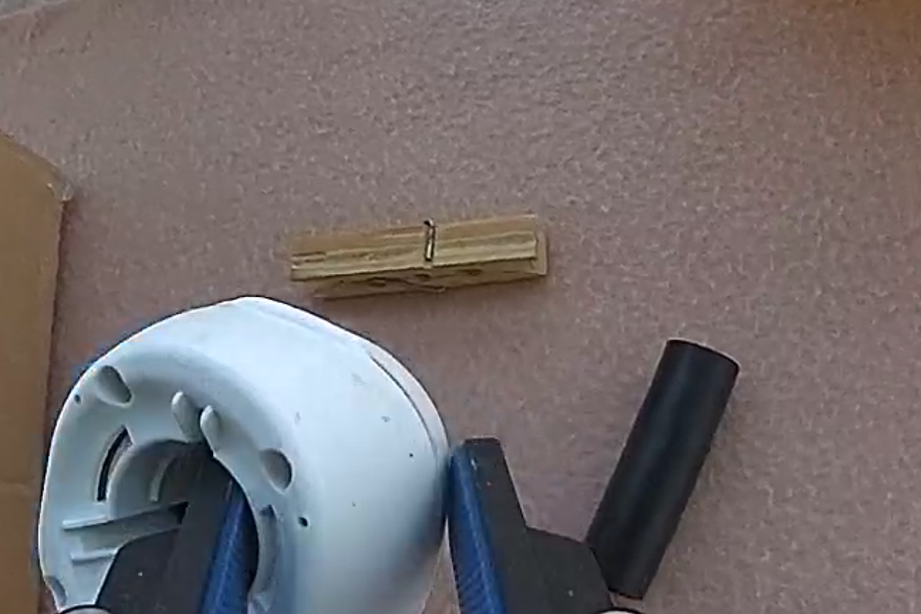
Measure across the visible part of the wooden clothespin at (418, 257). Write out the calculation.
Physical span: about 6.3 cm
Opposite edges: (287, 269), (547, 246)
Apparent span = sqrt((547 - 287)^2 + (269 - 246)^2) = 261 px
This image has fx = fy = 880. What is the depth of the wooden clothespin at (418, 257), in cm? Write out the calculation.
Depth = focal length * physical span / apparent span = 880 * 6.3 / 261 = 21.2 cm
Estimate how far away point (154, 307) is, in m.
0.241
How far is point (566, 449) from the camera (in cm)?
18.3
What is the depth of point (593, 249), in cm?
19.7
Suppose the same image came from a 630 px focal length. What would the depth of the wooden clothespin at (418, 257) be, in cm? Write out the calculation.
Depth = focal length * physical span / apparent span = 630 * 6.3 / 261 = 15.2 cm
